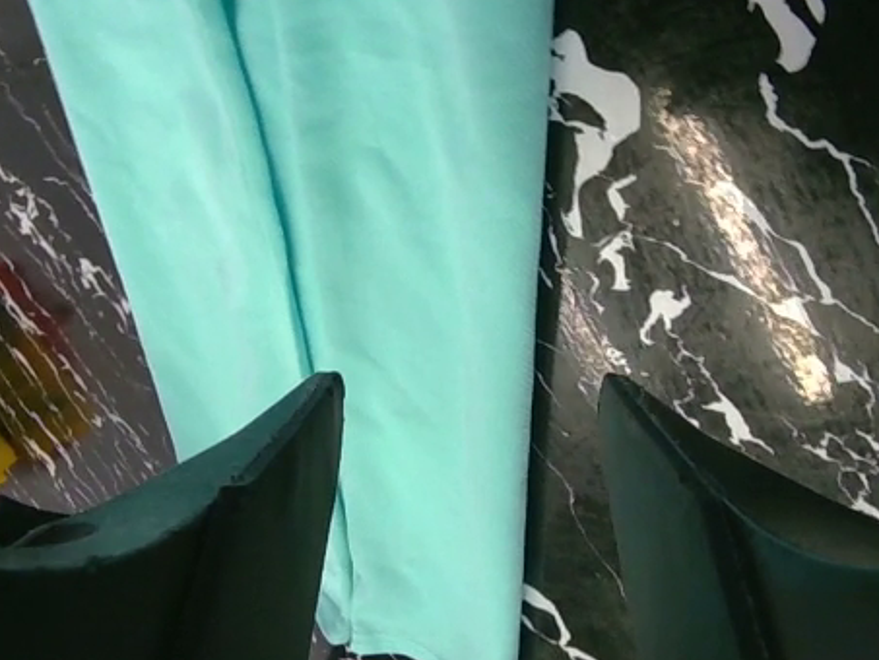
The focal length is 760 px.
what's the side-to-side gap from the fingers to the turquoise cloth @ <295, 8>
[mm] Use signs: + is right.

-52

Going 290 mm along the direction the fingers point: short of the turquoise cloth @ <295, 8> still? Answer yes or no.

No

